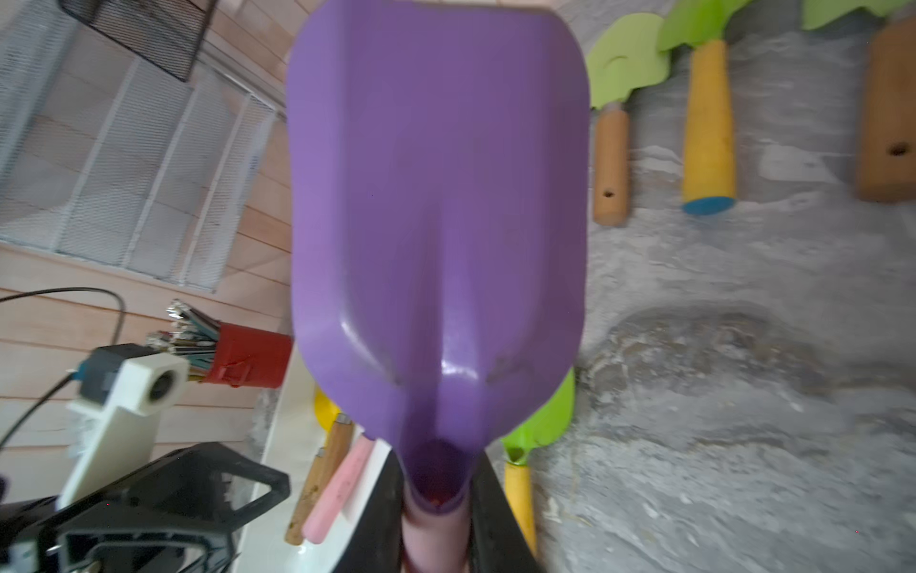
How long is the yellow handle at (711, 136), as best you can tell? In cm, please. about 10.2cm
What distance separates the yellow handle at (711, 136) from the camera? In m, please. about 0.189m
